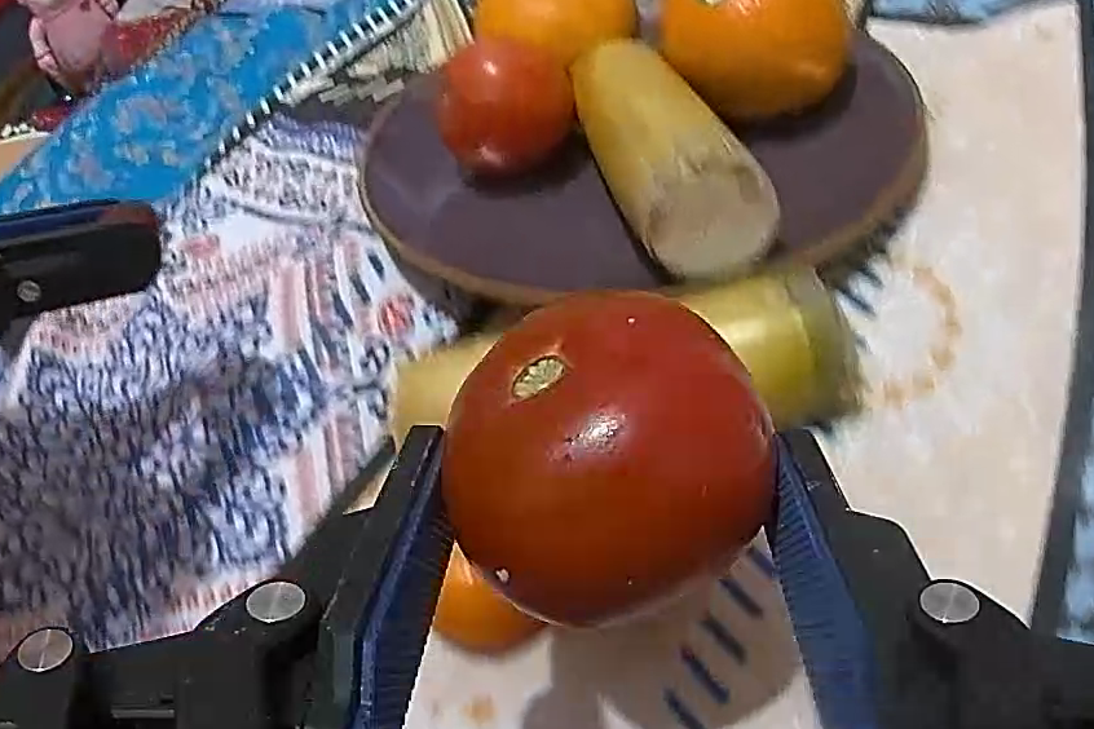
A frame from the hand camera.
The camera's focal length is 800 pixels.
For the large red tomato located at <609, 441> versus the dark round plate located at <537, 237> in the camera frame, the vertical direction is down.
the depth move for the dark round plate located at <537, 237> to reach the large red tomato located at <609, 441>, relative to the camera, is closer
